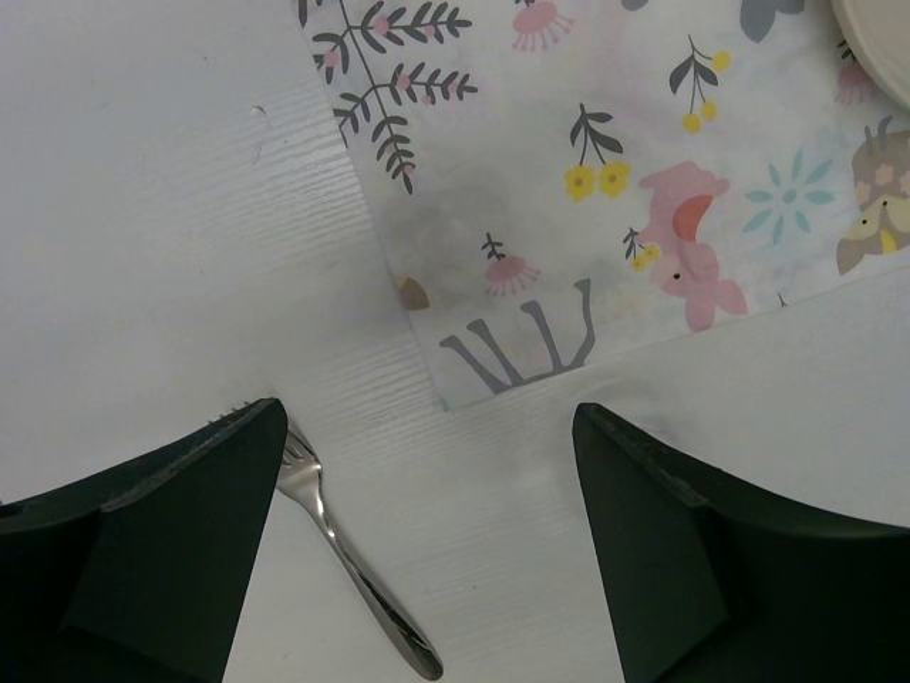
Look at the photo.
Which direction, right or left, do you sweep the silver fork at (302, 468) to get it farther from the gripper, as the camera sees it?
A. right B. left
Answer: B.
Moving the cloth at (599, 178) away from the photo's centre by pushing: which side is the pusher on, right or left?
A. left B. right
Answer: A.
